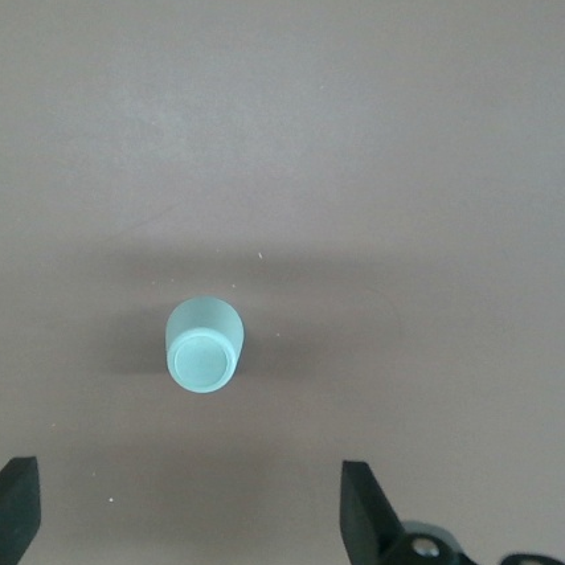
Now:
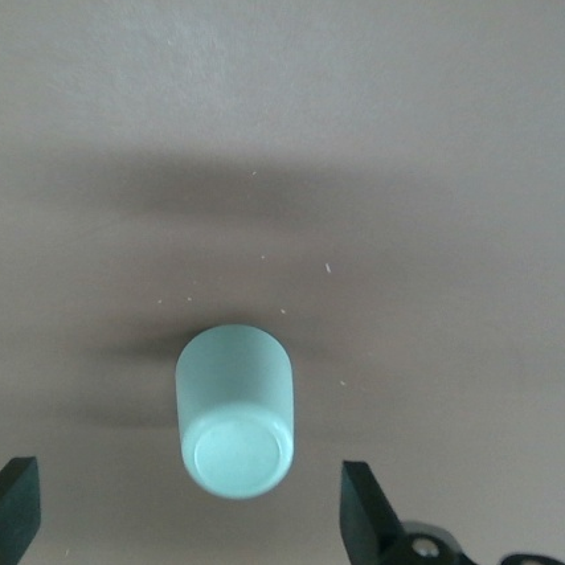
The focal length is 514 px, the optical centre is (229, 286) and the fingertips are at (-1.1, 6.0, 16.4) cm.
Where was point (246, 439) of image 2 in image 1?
[206, 350]
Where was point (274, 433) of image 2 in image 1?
[224, 349]
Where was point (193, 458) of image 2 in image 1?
[173, 363]
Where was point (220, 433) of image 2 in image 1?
[190, 346]
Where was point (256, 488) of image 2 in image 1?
[213, 386]
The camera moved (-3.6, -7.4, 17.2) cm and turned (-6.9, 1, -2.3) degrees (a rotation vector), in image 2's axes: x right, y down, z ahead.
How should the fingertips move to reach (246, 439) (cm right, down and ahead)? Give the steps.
Same point in image 1: (206, 350)
Lens distortion: small
With the camera's turn undone = (206, 350) rotated by (6.9, -1, 2.3) degrees = (196, 287)
Parallax in y = 287 − 439 = -152 px
Pixels from centre = 287 − 286 = 1 px
Depth = (focal length × move down − pixels from centre × move ahead) / parallax = (514 × (-7.4) − 1 × 17.2) / (-152) = (-3803.6 − 17.2) / (-152) = -3820.8 / (-152) = 25.1 cm
Right of the camera = (x − centre x) × depth / focal length = (246 − 229) × 25.1 / 514 = 0.8 cm
Down from the camera = (y − centre y) × depth / focal length = (439 − 286) × 25.1 / 514 = 7.5 cm
From the fingertips = (right, down, depth) − fingertips = (0.8, 7.5, 25.1) − (-1.1, 6.0, 16.4) = (1.9, 1.5, 8.7) cm
Between the fingers? no
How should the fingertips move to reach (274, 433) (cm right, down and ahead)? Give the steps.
Same point in image 1: (224, 349)
Lens distortion: small
With the camera's turn undone = (224, 349) rotated by (6.9, -1, 2.3) degrees = (214, 286)
Parallax in y = 286 − 433 = -147 px
Pixels from centre = 286 − 286 = 0 px
Depth = (focal length × move down − pixels from centre × move ahead) / parallax = (514 × (-7.4) − 0 × 17.2) / (-147) = (-3803.6 − 0) / (-147) = -3803.6 / (-147) = 25.9 cm
Right of the camera = (x − centre x) × depth / focal length = (274 − 229) × 25.9 / 514 = 2.3 cm
Down from the camera = (y − centre y) × depth / focal length = (433 − 286) × 25.9 / 514 = 7.4 cm
From the fingertips = (right, down, depth) − fingertips = (2.3, 7.4, 25.9) − (-1.1, 6.0, 16.4) = (3.4, 1.4, 9.5) cm
Between the fingers? no
